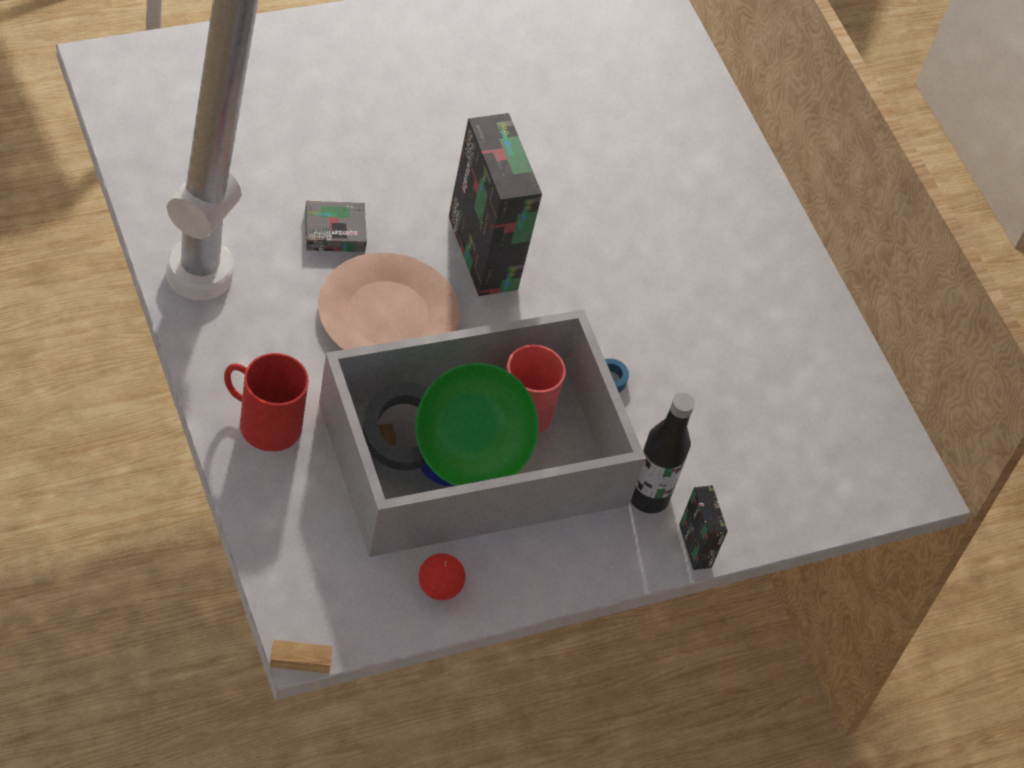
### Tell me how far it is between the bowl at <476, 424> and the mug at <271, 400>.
0.30 metres

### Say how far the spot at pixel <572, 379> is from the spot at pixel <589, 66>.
It's about 0.64 metres.

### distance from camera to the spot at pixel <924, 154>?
4.58 metres from the camera.

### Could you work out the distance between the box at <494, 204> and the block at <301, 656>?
I'd say 0.71 metres.

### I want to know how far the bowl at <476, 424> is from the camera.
The bowl at <476, 424> sits about 3.06 metres away.

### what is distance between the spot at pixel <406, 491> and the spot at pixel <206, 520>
My estimate is 0.82 metres.

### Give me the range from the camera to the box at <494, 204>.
I'd estimate 3.17 metres.

